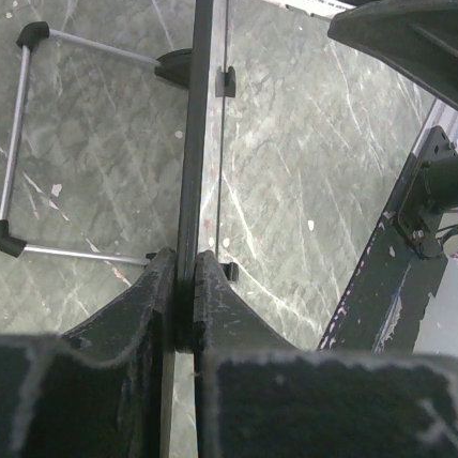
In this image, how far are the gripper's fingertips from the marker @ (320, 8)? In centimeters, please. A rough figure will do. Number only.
14
